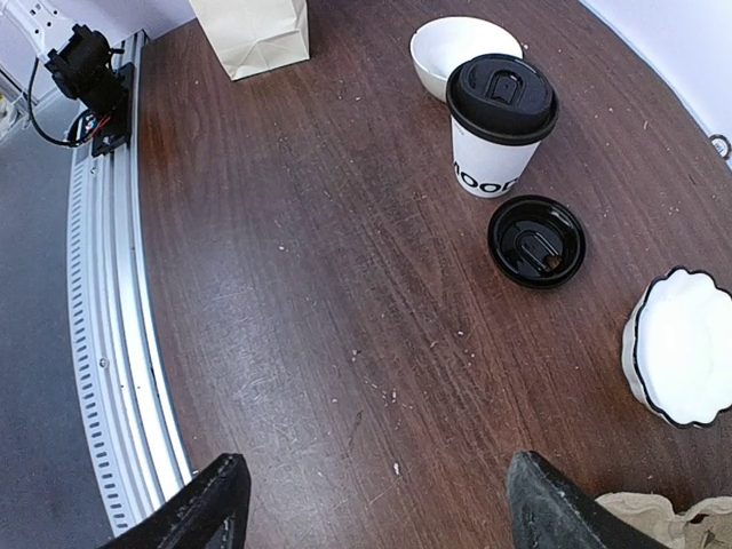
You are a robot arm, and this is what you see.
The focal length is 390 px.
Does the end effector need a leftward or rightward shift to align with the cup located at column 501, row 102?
The answer is right.
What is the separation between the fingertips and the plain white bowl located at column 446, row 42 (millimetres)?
Looks like 432 millimetres.
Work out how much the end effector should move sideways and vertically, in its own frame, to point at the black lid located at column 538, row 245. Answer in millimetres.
It's 147 millimetres right and 23 millimetres down.
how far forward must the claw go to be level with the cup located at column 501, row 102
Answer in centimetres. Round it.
About 21 centimetres, forward only.
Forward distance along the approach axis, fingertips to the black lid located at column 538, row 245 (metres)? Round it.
0.25 metres from the fingertips.
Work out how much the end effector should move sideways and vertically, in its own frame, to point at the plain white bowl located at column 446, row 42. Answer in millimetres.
Go 81 millimetres right and 170 millimetres up.
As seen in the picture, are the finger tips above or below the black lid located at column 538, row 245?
In the picture, the finger tips are below the black lid located at column 538, row 245.
